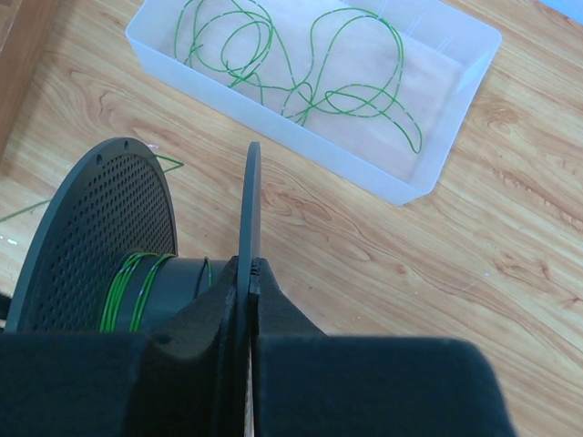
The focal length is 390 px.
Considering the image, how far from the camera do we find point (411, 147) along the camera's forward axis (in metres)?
0.391

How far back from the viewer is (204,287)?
0.173m

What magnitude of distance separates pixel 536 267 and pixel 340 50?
11.22 inches

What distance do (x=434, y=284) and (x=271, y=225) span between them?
0.162 m

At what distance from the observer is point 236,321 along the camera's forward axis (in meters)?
0.094

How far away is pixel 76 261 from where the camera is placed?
0.137 m

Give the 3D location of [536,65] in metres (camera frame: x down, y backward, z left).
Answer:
(-0.162, -0.425, -0.257)

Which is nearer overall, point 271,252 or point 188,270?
point 188,270

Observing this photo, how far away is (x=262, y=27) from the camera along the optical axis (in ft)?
1.284

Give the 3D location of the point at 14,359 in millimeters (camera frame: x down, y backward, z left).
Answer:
(12, -31, 23)

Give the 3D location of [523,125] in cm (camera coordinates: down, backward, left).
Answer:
(-9.5, -41.3, -23.6)

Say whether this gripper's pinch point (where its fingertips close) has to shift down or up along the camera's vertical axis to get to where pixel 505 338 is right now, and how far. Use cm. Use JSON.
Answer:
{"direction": "down", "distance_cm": 9.3}

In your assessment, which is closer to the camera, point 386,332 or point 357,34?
point 386,332

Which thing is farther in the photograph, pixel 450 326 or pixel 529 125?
pixel 529 125

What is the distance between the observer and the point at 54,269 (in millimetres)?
122

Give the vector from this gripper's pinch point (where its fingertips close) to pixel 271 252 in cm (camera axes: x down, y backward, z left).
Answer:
(1.3, -21.2, 0.2)

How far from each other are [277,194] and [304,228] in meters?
0.041

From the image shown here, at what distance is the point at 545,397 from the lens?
0.371 metres

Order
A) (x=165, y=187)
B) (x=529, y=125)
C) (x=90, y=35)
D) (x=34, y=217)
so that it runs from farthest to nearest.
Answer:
(x=529, y=125) → (x=90, y=35) → (x=34, y=217) → (x=165, y=187)

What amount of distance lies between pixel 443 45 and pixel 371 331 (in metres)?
0.291

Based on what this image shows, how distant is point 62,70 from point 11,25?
5.5 cm

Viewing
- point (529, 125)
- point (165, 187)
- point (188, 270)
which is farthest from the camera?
point (529, 125)

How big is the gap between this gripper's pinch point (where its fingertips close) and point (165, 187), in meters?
0.112

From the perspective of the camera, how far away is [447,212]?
1.272 feet

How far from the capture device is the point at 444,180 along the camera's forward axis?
39.3 centimetres

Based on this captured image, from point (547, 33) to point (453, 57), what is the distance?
11.6 cm

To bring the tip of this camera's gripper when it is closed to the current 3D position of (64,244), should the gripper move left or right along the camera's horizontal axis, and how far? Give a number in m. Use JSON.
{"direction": "left", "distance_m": 0.062}
